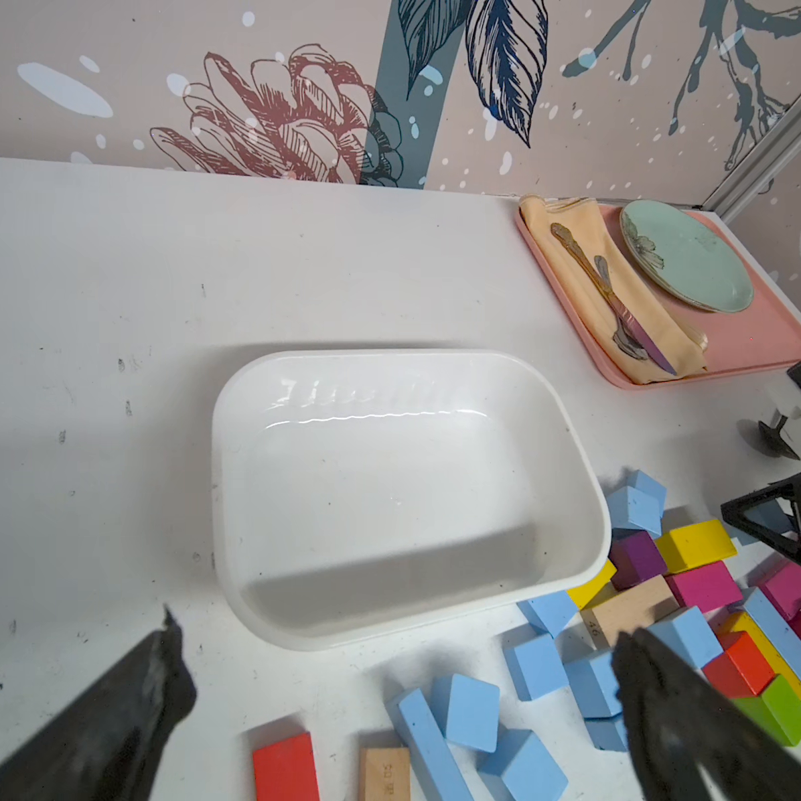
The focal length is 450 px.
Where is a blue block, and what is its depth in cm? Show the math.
Location: (465, 708)
Edge pixels: (431, 708), (499, 716)
Apparent span = √((499 - 431)² + (716 - 708)²) = 68 px
Physical span ≈ 3.8 cm
Depth = focal length · physical span / apparent span = 450 · 3.8 / 68 = 25.1 cm
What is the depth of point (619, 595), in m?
0.326
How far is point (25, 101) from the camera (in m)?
0.384
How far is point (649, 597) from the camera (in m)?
0.333
